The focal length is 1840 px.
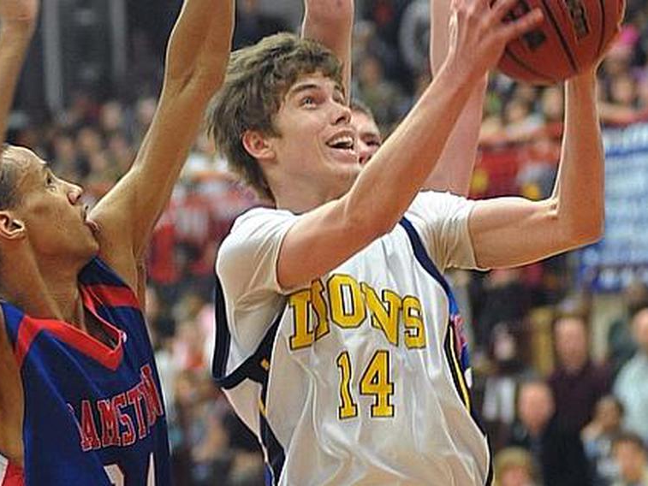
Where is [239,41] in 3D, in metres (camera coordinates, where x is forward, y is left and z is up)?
(17.51, 0.81, 1.92)

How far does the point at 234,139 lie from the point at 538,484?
18.3 feet

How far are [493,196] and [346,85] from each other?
261 inches

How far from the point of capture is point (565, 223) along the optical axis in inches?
183

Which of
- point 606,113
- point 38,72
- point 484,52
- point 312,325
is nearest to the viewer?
point 484,52

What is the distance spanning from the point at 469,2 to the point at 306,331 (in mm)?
1080

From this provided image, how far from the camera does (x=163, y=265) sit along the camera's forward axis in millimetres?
14577

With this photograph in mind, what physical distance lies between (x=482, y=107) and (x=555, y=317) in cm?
602

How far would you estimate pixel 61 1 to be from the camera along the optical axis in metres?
20.8

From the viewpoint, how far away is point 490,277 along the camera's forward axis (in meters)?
11.9

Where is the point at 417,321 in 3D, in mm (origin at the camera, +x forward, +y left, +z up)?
(4654, -236, -198)

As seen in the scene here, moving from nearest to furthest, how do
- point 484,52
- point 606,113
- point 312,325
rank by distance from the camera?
point 484,52 < point 312,325 < point 606,113

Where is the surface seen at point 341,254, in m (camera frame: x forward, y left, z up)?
(4.36, -0.04, -0.03)

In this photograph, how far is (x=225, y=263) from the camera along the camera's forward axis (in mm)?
4694

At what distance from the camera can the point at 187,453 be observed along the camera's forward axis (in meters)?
12.6

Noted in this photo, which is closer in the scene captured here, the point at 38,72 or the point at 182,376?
the point at 182,376

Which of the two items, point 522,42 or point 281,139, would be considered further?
point 281,139

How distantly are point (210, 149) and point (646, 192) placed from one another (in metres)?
4.49

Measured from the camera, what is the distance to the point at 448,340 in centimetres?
473

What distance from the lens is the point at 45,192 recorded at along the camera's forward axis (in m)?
4.43

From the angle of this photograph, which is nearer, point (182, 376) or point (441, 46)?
point (441, 46)

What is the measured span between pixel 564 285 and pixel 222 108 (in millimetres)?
7006

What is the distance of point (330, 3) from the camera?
534cm
